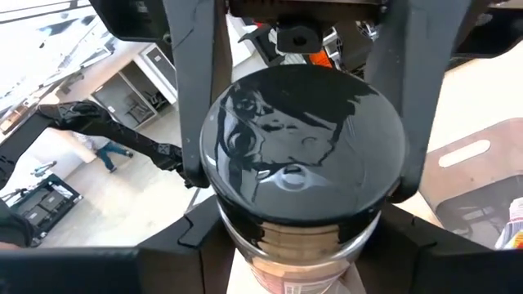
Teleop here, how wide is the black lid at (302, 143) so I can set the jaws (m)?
0.043
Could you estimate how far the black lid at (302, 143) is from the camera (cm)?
5.4
